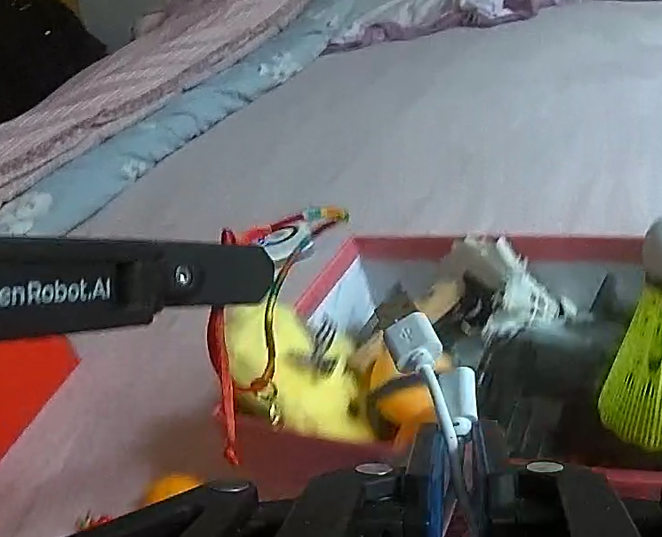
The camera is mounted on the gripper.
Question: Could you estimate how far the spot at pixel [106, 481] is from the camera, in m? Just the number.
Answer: 0.428

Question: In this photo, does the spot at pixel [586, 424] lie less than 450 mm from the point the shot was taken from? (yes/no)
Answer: Yes

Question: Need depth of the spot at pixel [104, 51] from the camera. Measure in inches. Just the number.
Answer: 101.9

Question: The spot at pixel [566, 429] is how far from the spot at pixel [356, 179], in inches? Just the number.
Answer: 21.5

